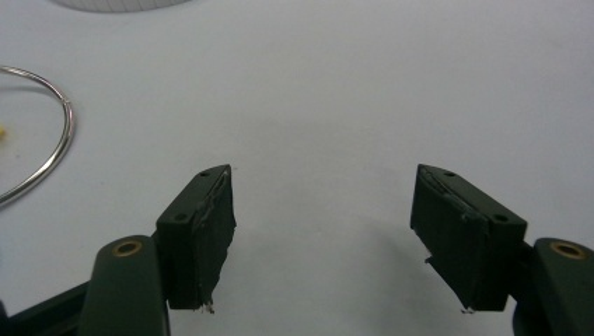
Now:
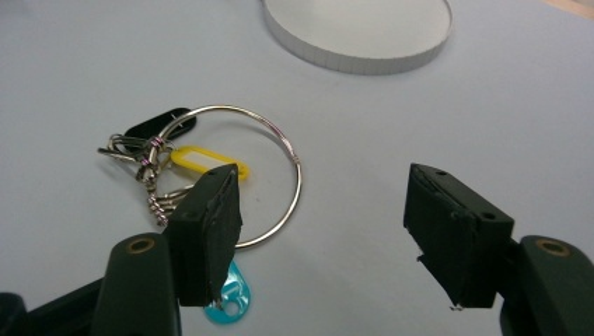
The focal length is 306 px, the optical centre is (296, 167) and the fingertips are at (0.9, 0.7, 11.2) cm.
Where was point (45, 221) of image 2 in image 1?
out of view
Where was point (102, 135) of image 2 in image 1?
out of view
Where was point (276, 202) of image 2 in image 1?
[44, 150]
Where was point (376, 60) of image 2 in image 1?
out of view
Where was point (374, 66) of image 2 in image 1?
out of view
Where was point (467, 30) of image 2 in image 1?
out of view
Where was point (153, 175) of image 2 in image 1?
out of view
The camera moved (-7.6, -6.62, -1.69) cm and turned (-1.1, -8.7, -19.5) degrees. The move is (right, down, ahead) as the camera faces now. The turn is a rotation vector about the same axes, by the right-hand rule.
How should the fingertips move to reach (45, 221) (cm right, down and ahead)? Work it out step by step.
In image 1: out of view, so can't triangulate
Depth by eye ≈ 16.2 cm
Right of the camera ≈ -13.5 cm
Down from the camera ≈ 2.9 cm
Offset = (right, down, depth) − fingertips = (-13.5, 2.9, 16.2) − (0.9, 0.7, 11.2) = (-14.4, 2.2, 5.0) cm
Between the fingers? no
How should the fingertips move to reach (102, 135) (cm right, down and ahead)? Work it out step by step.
In image 1: out of view, so can't triangulate
Depth by eye ≈ 19.4 cm
Right of the camera = (x − centre x) × depth / focal length = (102 − 296) × 19.4 / 306 = -12.3 cm
Down from the camera = (y − centre y) × depth / focal length = (135 − 167) × 19.4 / 306 = -2.0 cm
Offset = (right, down, depth) − fingertips = (-12.3, -2.0, 19.4) − (0.9, 0.7, 11.2) = (-13.2, -2.7, 8.2) cm
Between the fingers? no
